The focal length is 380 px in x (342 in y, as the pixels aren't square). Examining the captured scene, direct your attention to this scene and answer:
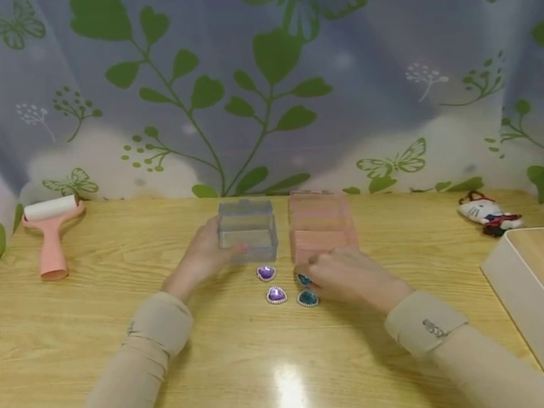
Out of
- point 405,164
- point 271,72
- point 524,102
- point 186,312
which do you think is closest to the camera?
point 186,312

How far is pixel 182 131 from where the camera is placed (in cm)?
60.7

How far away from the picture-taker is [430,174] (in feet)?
2.42

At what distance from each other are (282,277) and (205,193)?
247mm

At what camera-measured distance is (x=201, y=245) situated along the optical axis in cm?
54.5

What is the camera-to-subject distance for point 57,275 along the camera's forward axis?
61.4cm

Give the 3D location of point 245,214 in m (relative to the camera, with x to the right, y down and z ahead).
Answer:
(-0.051, 0.022, 0.729)

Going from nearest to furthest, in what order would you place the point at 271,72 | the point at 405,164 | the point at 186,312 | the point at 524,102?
the point at 186,312 < the point at 271,72 < the point at 524,102 < the point at 405,164

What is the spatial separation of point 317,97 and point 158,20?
25.3 centimetres

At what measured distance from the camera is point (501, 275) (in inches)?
24.04

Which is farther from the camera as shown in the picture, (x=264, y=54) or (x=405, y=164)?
(x=405, y=164)

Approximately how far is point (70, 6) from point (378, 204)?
2.061 feet

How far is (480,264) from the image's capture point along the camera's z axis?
663 mm

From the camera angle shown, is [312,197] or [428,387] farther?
[312,197]

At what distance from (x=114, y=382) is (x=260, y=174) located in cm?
45.2

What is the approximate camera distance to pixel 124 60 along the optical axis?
0.50m

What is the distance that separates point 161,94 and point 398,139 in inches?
15.49

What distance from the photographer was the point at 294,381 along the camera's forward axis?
20.69 inches

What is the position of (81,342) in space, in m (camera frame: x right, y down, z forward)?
(-0.290, 0.237, 0.543)

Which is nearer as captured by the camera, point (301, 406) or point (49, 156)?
point (301, 406)

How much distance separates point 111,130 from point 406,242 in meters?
0.55

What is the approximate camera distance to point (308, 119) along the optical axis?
60.6cm

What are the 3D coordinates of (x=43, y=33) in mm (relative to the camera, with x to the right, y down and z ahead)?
(-307, -257, 463)
